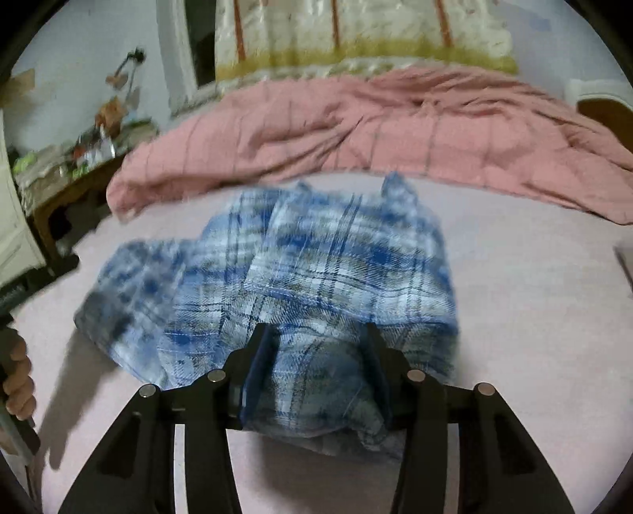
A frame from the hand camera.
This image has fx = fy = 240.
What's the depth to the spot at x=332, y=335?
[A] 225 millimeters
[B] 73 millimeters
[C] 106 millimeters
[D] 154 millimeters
[C]
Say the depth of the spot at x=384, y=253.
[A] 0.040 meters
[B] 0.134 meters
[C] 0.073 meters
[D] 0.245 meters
[B]
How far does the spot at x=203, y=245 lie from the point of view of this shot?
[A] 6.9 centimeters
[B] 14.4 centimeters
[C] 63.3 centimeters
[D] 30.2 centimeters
[B]
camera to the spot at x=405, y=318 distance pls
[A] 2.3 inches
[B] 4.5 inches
[B]
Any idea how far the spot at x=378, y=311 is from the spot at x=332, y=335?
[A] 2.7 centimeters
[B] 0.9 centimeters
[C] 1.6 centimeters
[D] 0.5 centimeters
[A]
